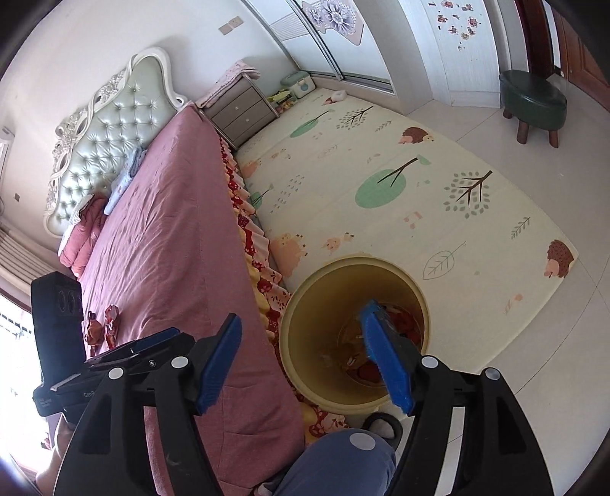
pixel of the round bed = Not in frame
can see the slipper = Yes
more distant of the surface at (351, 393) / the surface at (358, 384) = surface at (358, 384)
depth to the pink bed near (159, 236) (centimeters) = 40.2
